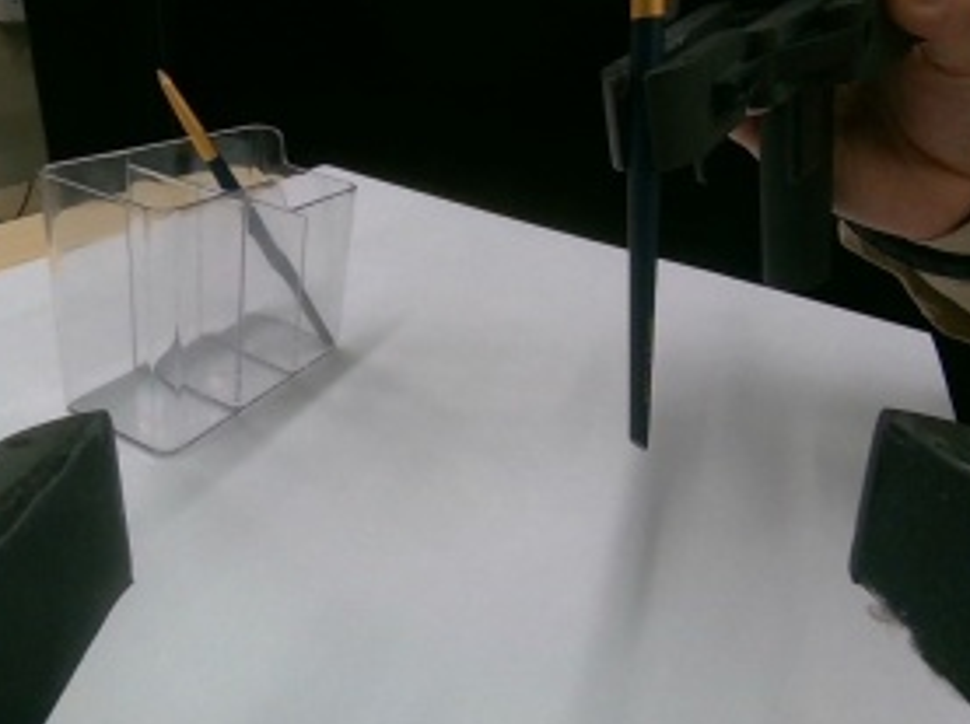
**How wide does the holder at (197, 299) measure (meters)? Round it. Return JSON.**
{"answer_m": 0.13}

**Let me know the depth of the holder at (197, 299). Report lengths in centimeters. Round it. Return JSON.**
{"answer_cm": 28}

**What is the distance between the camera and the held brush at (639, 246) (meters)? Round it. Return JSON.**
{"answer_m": 0.19}

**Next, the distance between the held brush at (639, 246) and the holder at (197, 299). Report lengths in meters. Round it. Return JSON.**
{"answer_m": 0.16}

